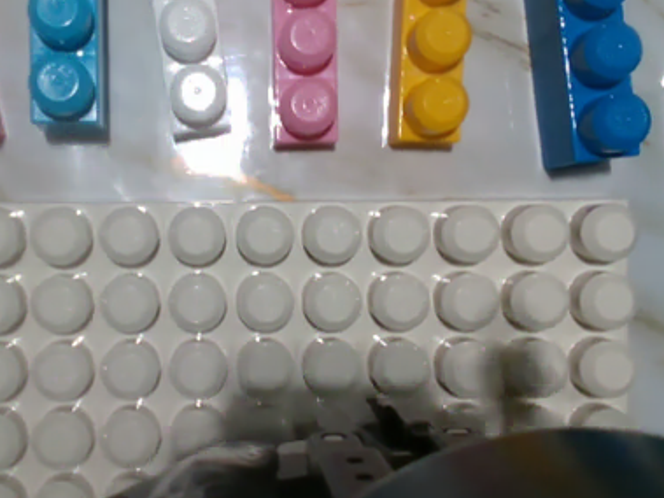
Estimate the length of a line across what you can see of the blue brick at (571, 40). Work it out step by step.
True size ≈ 5.3 cm
Edge pixels: (530, 46), (636, 33)
Apparent size = √((636 - 530)² + (46 - 33)²) = 107 px
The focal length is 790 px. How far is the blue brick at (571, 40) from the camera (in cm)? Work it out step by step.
Distance from the camera = focal length · true size / apparent size = 790 · 5.3 / 107 = 39.1 cm
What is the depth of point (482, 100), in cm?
40.9
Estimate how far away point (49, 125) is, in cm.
37.4
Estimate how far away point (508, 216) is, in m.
0.38
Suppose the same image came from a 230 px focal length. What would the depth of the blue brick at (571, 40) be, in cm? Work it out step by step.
Distance from the camera = focal length · true size / apparent size = 230 · 5.3 / 107 = 11.4 cm
